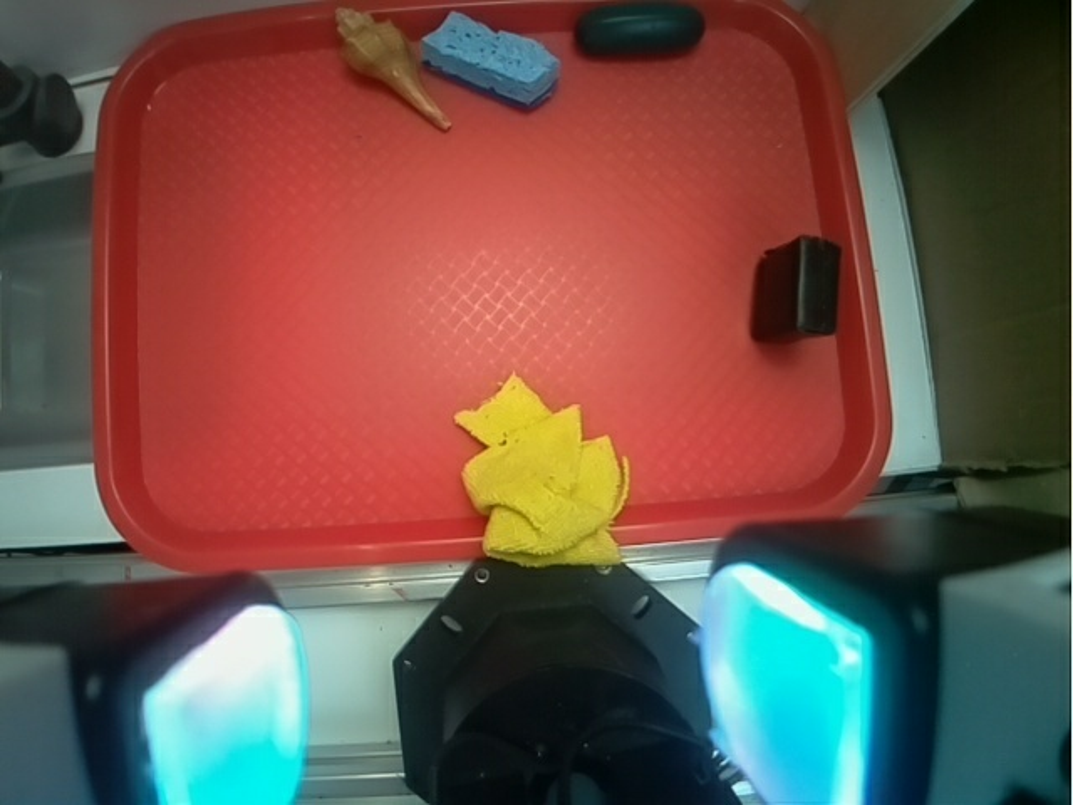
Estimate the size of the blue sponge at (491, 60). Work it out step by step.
Actual size ≈ 7.7 cm
Edges: (429, 34), (554, 86)
Apparent size = √((554 - 429)² + (86 - 34)²) = 135 px
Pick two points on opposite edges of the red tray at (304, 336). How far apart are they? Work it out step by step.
Actual size ≈ 42.8 cm
Edges: (93, 298), (868, 251)
Apparent size = √((868 - 93)² + (298 - 251)²) = 776 px
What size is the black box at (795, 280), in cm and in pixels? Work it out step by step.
Actual size ≈ 5.3 cm
Edges: (793, 339), (798, 237)
Apparent size = √((798 - 793)² + (339 - 237)²) = 102 px
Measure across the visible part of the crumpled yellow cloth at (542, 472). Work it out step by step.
Actual size ≈ 8.6 cm
Edges: (542, 401), (542, 566)
Apparent size = 566 - 401 = 165 px
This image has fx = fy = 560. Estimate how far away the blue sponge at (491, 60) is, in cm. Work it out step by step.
Depth = focal length × actual size / apparent size = 560 × 7.7 / 135 = 31.9 cm
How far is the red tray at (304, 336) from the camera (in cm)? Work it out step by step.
Depth = focal length × actual size / apparent size = 560 × 42.8 / 776 = 30.9 cm
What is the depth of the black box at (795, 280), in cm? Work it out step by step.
Depth = focal length × actual size / apparent size = 560 × 5.3 / 102 = 29.1 cm
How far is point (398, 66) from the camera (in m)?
0.301
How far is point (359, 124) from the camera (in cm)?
31.0
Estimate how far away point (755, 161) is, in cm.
31.9
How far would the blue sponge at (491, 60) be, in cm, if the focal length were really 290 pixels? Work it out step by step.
Depth = focal length × actual size / apparent size = 290 × 7.7 / 135 = 16.5 cm
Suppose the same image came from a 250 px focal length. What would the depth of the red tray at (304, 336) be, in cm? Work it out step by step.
Depth = focal length × actual size / apparent size = 250 × 42.8 / 776 = 13.8 cm
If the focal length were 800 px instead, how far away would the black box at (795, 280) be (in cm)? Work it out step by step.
Depth = focal length × actual size / apparent size = 800 × 5.3 / 102 = 41.6 cm
